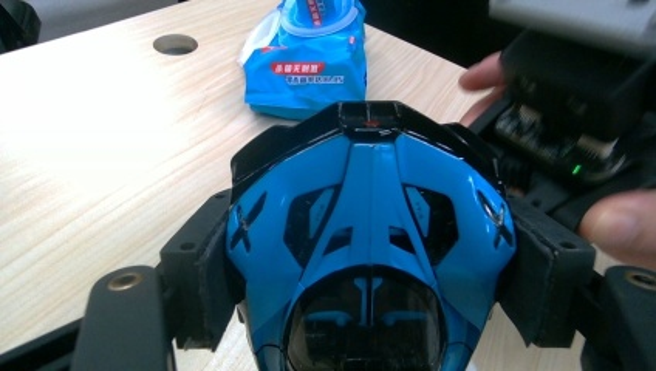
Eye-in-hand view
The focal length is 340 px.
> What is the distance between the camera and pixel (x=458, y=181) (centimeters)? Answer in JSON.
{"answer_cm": 6.7}
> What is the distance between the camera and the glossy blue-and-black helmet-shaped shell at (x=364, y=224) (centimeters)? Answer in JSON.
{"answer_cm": 6.7}
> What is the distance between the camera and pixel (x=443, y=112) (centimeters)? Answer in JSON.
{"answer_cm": 39.3}
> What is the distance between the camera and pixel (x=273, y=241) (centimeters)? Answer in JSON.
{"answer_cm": 7.0}
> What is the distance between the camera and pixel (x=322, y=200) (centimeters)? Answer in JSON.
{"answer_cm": 6.8}
